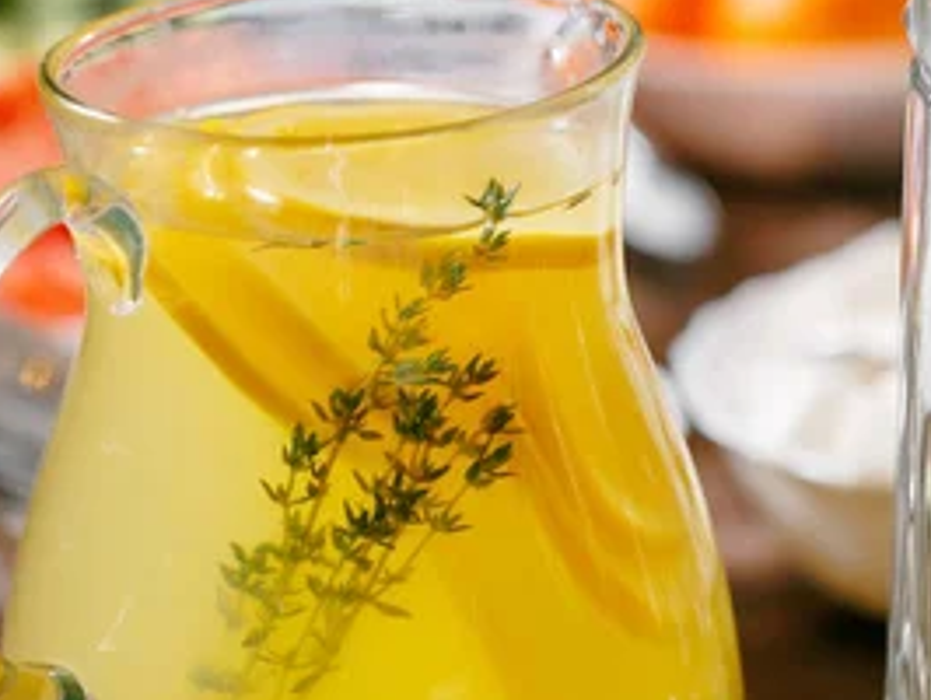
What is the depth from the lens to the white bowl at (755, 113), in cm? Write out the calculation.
Edge pixels: (634, 111), (904, 116)
Real size across the view: about 7.7 cm
Apparent size = sqrt((904 - 634)^2 + (116 - 111)^2) = 270 px
Focal length: about 5360 px
Distance from the camera = focal length * real size / apparent size = 5360 * 7.7 / 270 = 152.9 cm
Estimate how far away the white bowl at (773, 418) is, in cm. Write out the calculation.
Edge pixels: (884, 222), (884, 618)
Real size across the view: about 9.1 cm
Apparent size = 618 - 222 = 396 px
Distance from the camera = focal length * real size / apparent size = 5360 * 9.1 / 396 = 123.2 cm
